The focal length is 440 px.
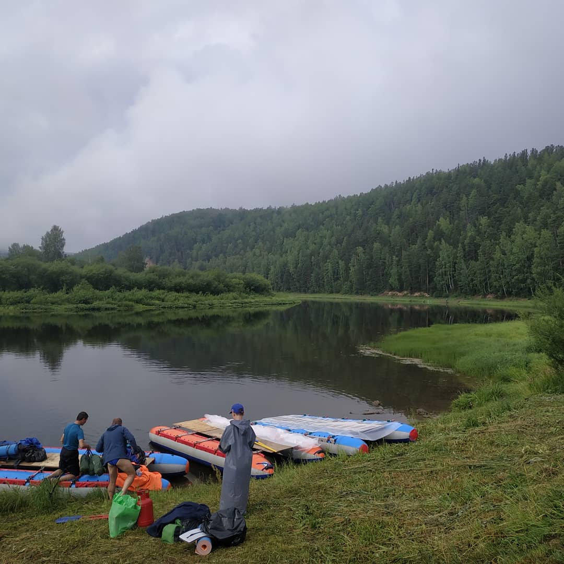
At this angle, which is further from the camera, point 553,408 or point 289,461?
point 289,461

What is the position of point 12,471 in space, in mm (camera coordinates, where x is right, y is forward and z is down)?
(-8137, 13367, 5737)

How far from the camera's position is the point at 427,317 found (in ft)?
241

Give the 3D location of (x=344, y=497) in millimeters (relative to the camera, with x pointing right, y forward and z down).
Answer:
(1185, 8328, 4066)

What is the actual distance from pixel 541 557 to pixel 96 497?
33.9ft

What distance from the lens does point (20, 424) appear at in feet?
70.3

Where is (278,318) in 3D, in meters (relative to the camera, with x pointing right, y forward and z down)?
(-0.59, 76.44, 6.27)

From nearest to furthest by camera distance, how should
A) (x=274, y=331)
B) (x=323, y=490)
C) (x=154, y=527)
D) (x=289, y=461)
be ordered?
(x=154, y=527)
(x=323, y=490)
(x=289, y=461)
(x=274, y=331)

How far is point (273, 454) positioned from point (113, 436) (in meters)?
7.49

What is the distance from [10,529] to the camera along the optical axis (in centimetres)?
866

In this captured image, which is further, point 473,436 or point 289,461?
point 289,461

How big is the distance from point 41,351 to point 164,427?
28806 millimetres

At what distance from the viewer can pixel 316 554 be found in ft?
20.5

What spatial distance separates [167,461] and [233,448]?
27.3 feet

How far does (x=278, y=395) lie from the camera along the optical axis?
87.9 ft

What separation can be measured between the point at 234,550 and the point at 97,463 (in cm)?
760

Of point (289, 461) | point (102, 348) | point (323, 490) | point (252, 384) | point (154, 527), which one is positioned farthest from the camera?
point (102, 348)

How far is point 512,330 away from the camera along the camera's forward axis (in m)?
41.5

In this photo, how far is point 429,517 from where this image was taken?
22.4ft

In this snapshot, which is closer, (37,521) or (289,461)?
(37,521)

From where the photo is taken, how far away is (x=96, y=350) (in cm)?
4269

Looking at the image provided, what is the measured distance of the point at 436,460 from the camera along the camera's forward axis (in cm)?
986

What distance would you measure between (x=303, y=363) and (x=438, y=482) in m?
27.7
